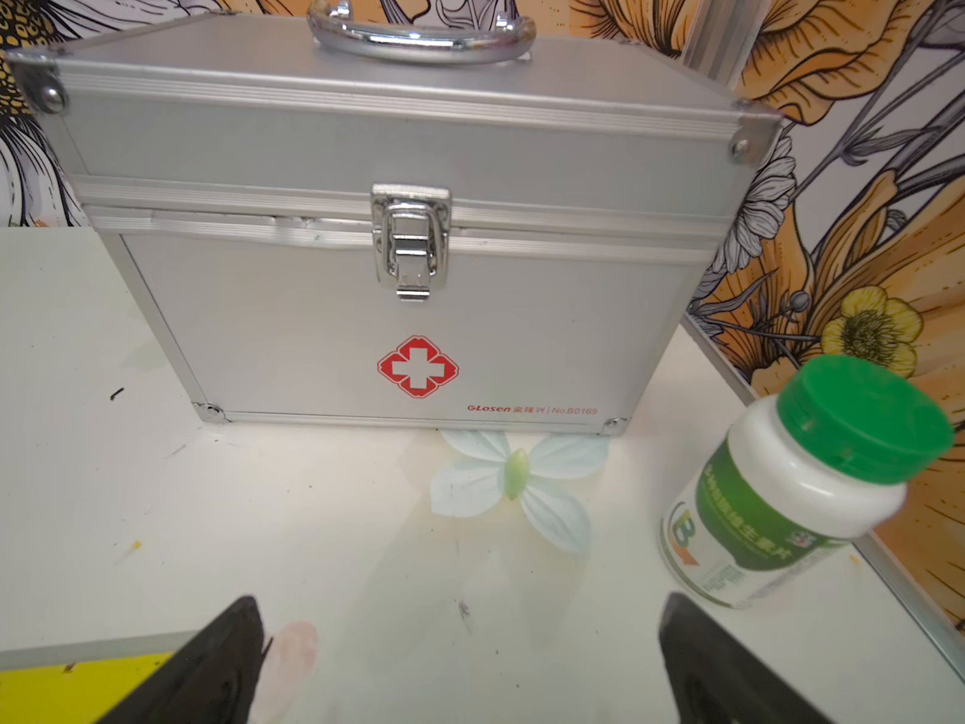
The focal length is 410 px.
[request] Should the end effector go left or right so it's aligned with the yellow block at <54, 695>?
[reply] left
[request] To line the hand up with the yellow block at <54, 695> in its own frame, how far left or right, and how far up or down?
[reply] 0.144 m left, 0.070 m down
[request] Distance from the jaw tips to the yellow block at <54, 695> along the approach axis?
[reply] 0.016 m
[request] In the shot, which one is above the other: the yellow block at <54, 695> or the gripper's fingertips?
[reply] the gripper's fingertips
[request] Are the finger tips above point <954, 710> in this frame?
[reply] yes
